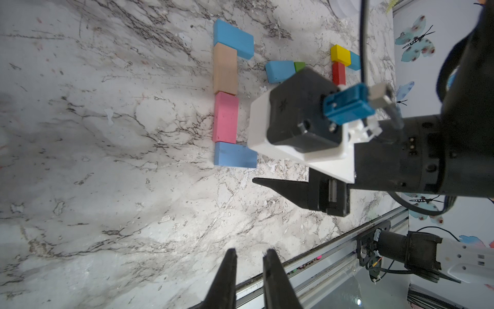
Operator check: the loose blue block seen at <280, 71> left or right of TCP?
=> Right
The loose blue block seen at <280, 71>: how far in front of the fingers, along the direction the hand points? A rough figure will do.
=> 10 inches
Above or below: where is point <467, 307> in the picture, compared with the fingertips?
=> Below
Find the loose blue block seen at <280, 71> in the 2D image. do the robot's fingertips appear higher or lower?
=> Lower
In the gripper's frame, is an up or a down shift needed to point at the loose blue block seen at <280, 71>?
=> Up
